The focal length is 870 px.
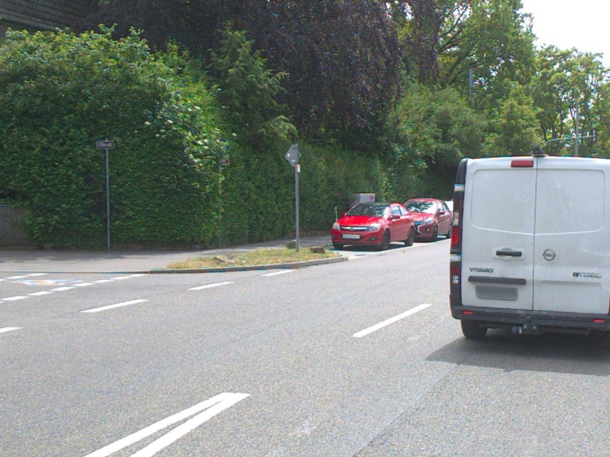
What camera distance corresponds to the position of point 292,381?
7.33m

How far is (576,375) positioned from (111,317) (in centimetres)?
690

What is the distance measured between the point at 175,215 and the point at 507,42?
117 ft

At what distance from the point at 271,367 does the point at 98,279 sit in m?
10.9

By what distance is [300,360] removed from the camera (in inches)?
326

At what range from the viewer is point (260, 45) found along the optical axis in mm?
28853

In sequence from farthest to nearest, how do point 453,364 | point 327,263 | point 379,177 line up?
point 379,177 → point 327,263 → point 453,364

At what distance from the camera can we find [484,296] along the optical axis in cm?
879

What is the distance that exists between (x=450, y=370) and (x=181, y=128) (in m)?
17.9

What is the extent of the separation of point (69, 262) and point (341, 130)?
65.4ft

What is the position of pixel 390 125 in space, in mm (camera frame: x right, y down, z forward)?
(4067, -4684, 41405)

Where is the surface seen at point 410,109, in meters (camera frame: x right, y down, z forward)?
(5.38, -5.76, 44.12)

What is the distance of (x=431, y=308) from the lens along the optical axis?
12061 mm

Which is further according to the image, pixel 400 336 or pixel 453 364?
pixel 400 336

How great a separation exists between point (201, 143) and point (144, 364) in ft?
55.6

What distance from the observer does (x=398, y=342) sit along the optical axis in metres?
9.23

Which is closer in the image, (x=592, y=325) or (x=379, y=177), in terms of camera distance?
(x=592, y=325)

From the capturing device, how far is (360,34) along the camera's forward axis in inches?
1167

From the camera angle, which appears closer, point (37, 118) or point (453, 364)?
point (453, 364)

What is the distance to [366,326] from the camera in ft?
34.1

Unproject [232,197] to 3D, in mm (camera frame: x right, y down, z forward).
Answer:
(-2133, -873, 26368)

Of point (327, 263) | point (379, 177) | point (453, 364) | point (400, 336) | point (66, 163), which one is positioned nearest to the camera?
point (453, 364)

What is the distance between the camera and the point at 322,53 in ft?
99.5
